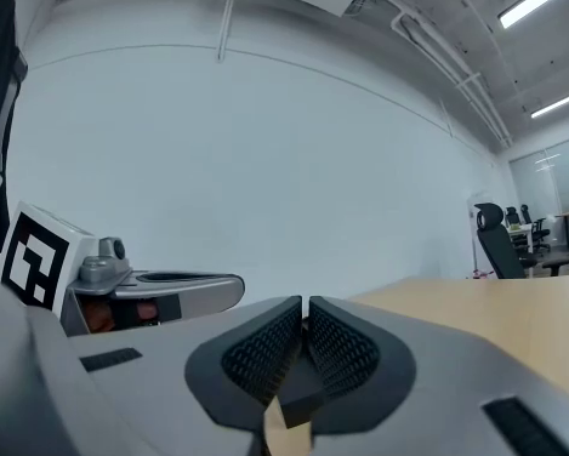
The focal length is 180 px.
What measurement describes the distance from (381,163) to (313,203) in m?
0.57

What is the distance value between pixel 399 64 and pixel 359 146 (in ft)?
5.48

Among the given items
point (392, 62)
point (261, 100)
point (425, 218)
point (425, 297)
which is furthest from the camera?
point (392, 62)

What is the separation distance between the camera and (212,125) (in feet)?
2.26

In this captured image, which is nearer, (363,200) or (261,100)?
(261,100)

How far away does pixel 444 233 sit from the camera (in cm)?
114.4

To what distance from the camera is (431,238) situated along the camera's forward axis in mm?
1072

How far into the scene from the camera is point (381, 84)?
1125mm

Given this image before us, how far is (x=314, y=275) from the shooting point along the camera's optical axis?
0.76 meters

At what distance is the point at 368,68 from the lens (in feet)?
3.66

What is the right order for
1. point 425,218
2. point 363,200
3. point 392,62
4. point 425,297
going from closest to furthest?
point 425,297
point 363,200
point 425,218
point 392,62

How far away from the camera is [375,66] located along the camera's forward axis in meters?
1.17

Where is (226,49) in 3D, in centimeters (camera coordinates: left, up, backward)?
(35.6, 95.9, -71.8)

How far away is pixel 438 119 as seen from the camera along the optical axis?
4.612 ft

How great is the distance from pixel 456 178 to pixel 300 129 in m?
1.77

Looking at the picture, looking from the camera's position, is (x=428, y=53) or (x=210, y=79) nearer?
(x=210, y=79)

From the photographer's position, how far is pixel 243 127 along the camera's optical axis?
28.73 inches

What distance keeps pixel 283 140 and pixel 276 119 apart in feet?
0.38

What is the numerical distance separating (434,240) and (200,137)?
1570mm

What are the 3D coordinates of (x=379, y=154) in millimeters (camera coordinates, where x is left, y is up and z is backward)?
(-585, 450, -982)

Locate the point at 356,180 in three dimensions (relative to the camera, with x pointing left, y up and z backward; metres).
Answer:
(-0.376, 0.249, -0.893)

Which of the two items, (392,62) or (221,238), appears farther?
(392,62)

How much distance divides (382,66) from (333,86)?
0.97 m
